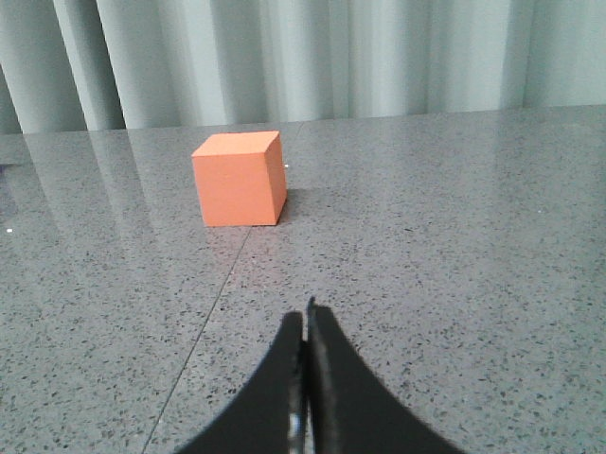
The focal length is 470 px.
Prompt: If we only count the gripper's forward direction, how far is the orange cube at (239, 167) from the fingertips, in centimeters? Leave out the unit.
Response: 25.1

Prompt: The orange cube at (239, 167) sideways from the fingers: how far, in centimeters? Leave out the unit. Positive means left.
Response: +5.2

